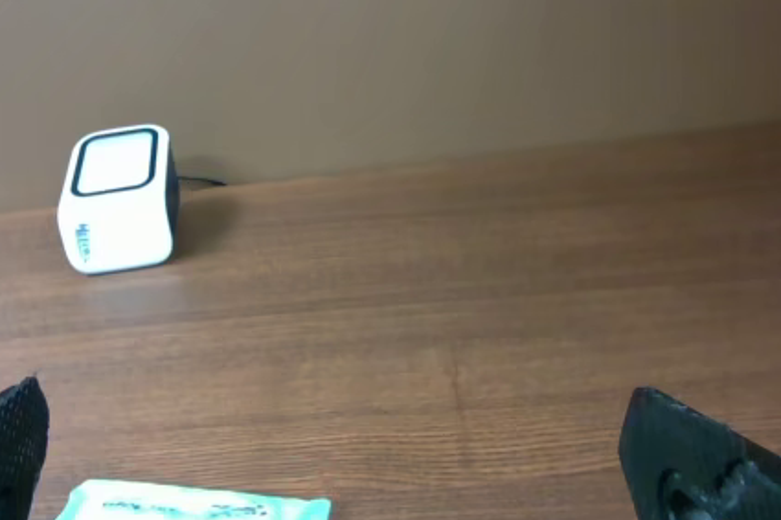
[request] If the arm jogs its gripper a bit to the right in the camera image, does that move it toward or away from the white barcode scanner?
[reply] away from
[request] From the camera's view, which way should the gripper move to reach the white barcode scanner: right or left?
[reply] left
